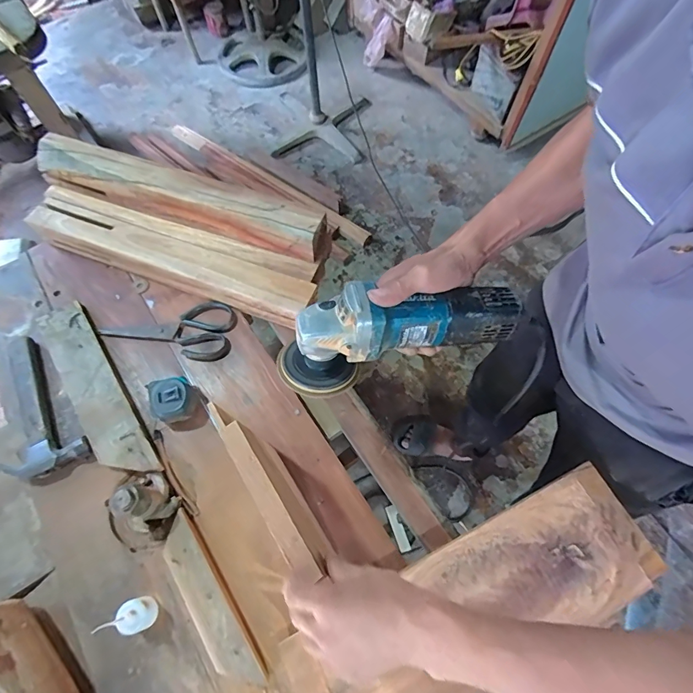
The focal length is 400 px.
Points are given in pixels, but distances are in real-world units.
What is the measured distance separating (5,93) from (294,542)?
2112 mm

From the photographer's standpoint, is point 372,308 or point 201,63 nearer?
point 372,308

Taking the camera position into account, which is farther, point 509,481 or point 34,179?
point 34,179

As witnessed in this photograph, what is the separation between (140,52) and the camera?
211.1 cm

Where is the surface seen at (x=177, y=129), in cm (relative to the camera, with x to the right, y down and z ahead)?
(-81.0, -104.0, 193.6)

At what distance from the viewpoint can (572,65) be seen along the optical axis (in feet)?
5.287

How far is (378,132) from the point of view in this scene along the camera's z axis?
1862 mm

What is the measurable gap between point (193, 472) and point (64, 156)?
1.937 feet

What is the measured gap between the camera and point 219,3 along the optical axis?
2053 mm

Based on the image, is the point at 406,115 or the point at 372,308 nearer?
the point at 372,308

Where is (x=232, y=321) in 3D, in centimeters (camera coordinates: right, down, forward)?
(-19.4, -4.3, 69.0)

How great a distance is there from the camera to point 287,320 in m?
0.664

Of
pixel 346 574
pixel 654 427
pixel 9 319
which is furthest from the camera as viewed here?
pixel 9 319

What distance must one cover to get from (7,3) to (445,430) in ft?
5.416

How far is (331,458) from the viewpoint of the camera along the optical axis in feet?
1.996

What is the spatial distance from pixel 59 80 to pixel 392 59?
1.712 metres

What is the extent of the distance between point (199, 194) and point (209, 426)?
0.377 metres

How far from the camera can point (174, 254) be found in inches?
26.92

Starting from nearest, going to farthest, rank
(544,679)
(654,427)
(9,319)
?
(544,679) < (654,427) < (9,319)

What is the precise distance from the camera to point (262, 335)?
4.689 feet

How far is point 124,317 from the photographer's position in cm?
70.1

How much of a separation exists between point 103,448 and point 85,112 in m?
2.089

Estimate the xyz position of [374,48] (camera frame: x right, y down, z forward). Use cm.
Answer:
(13.4, -144.1, 195.5)
